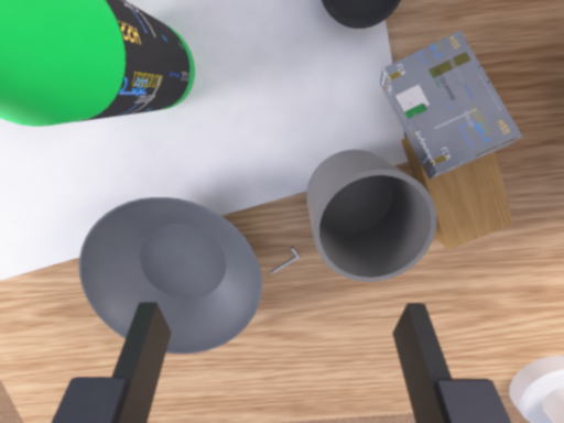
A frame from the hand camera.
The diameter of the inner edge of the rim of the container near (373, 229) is 7.8 cm.
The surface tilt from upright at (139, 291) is 52°.
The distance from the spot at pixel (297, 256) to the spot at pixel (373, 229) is 7.9 cm.
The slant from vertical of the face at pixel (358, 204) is 90°.
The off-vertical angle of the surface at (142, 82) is 0°.
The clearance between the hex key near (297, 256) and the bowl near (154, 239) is 3.2 cm.
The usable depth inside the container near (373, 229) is 7.9 cm.
